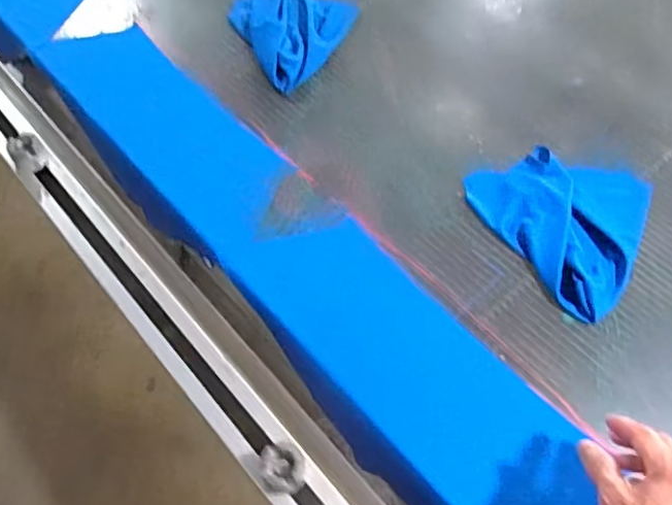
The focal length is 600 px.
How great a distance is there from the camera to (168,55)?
853 mm

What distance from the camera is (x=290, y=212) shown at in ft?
2.303

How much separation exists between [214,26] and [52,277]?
854 millimetres

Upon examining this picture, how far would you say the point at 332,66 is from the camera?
820mm

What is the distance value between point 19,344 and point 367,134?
1081 mm

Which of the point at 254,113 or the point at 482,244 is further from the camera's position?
the point at 254,113

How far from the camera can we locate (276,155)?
0.752m

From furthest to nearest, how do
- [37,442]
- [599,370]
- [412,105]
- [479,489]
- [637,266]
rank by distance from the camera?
[37,442] → [412,105] → [637,266] → [599,370] → [479,489]

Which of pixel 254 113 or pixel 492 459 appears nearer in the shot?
pixel 492 459

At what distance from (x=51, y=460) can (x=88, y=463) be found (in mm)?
83

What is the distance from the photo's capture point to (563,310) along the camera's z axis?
64.7cm

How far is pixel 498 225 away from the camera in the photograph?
0.695 meters

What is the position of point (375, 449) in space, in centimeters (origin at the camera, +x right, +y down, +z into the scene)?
(3.9, 19.4, 58.4)

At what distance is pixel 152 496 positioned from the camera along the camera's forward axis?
1234 millimetres

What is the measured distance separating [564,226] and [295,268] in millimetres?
307

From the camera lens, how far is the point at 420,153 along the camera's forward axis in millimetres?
754

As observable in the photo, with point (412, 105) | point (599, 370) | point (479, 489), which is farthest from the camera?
point (412, 105)

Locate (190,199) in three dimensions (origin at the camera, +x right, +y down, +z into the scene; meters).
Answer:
(-0.175, -0.063, 0.707)

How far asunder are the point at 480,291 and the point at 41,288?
1.170 m

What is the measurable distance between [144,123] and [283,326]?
349 millimetres

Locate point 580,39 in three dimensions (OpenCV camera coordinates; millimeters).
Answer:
(360, -314, 903)

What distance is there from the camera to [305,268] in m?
0.660

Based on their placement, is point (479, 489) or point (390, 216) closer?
point (479, 489)
